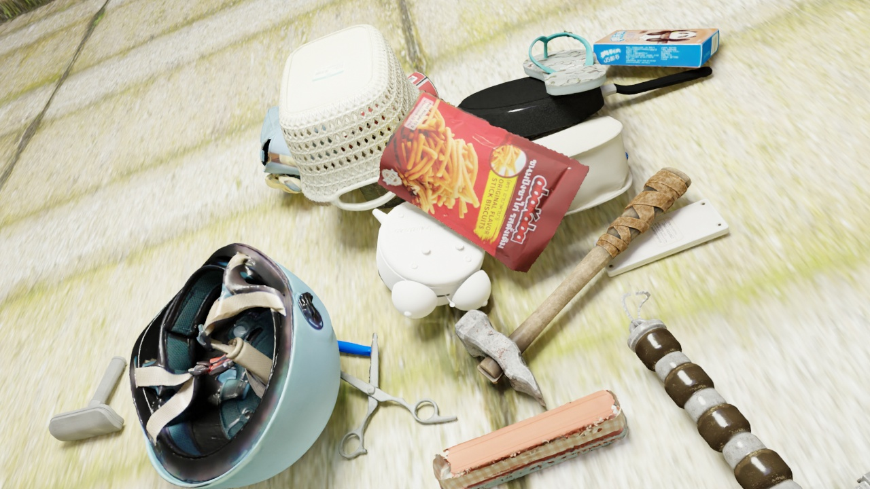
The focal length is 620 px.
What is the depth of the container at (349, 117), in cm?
82.1
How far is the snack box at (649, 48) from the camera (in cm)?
88.5
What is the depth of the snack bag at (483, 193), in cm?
69.4
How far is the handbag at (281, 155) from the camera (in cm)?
98.1
